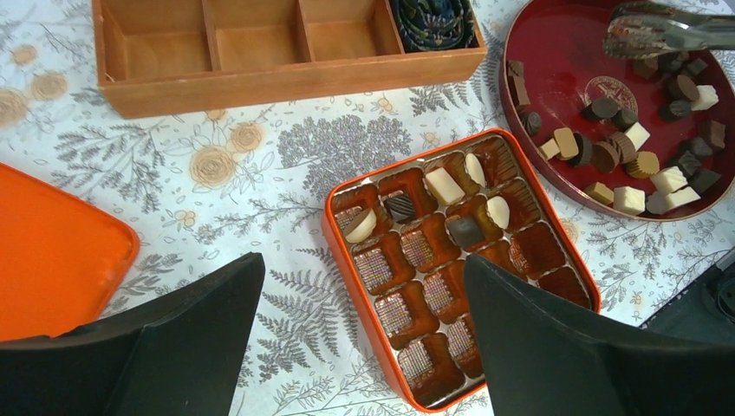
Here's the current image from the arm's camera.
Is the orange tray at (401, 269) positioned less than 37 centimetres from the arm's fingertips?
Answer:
yes
